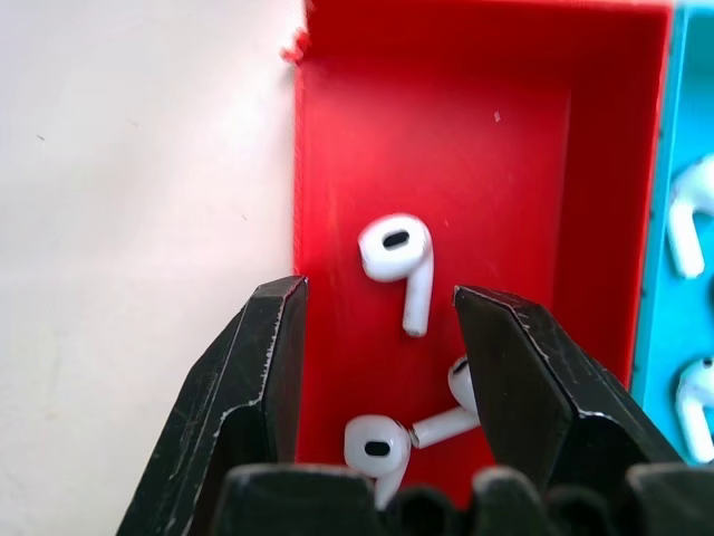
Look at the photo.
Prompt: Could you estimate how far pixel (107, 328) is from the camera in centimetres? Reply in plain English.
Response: The camera is 12.2 cm from pixel (107, 328).

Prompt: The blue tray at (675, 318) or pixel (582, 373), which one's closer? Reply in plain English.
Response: That would be pixel (582, 373).

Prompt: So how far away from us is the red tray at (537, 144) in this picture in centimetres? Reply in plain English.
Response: It's roughly 12.1 cm from the lens.

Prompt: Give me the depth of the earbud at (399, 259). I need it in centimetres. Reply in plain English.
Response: Estimated at 11.1 cm.

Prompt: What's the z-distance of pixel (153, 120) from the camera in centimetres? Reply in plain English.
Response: 11.8 cm from the camera.

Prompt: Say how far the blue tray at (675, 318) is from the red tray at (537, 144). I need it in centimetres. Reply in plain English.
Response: Best guess: 6.6 cm.

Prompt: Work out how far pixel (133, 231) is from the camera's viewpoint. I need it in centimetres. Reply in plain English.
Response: That's 12.0 cm.

